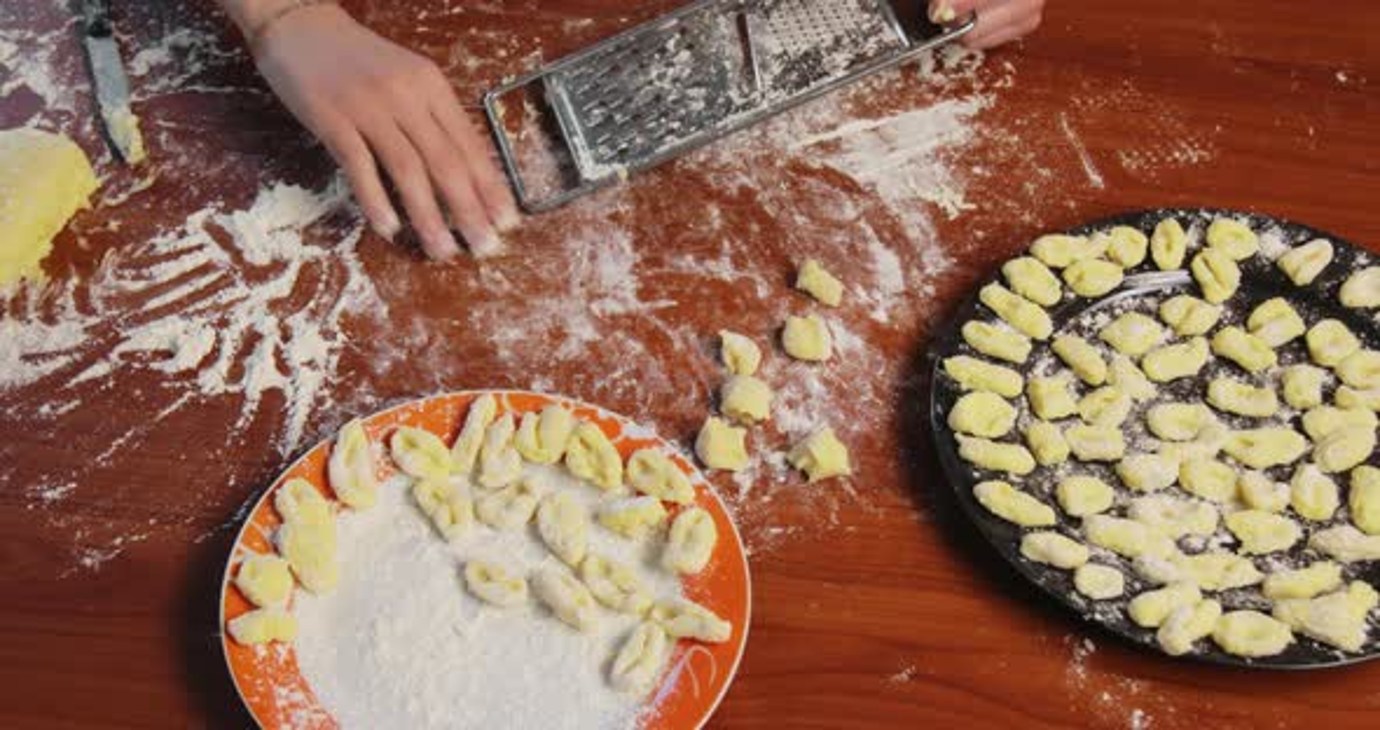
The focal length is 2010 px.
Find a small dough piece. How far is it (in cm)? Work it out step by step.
Location: (354, 469)
Endpoints: (349, 422), (359, 508)
Apparent span = sqrt((359 - 349)^2 + (508 - 422)^2) = 87 px
Real span: about 3.7 cm
Distance from the camera = focal length * real span / apparent span = 2010 * 3.7 / 87 = 85.5 cm
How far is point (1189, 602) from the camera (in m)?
0.812
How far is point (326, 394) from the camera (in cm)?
92.0
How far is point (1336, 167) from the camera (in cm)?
100.8
